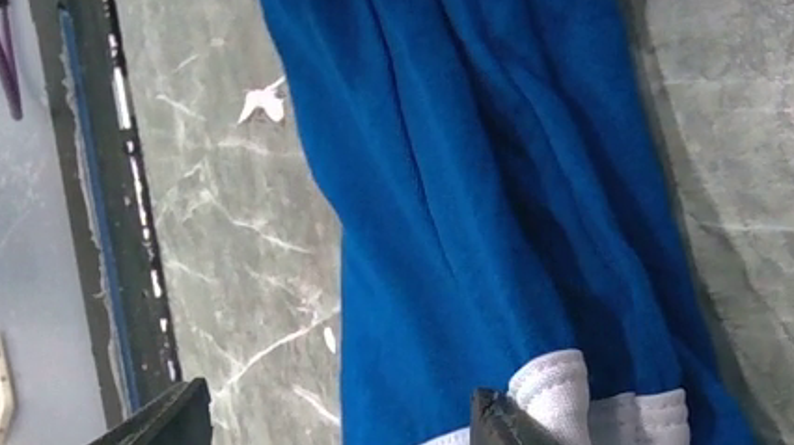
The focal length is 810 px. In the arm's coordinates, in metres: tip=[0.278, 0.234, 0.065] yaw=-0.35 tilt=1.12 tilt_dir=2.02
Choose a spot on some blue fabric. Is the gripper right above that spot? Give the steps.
Blue fabric: at (440, 10)
Spot straight below the gripper: (455, 380)
Gap right in the picture ≈ -0.007 m
Gap up in the picture ≈ 0.073 m
Picture right, in the arm's axes = (cos(yaw), sin(yaw)) = (cos(-0.35), sin(-0.35)) = (0.939, -0.343)
Picture up, in the arm's axes = (-sin(yaw), cos(yaw)) = (0.343, 0.939)
Move = gap right × picture right + gap up × picture up = -0.007 × (0.939, -0.343) + 0.073 × (0.343, 0.939) = (0.018, 0.071) m
Target = tip + move = (0.278, 0.234) + (0.018, 0.071) = (0.296, 0.305) m
Length of the move = √(0.018² + 0.071²) = 0.073 m
Lined up (within 0.02 m)? 0.073 ≥ 0.02, so no
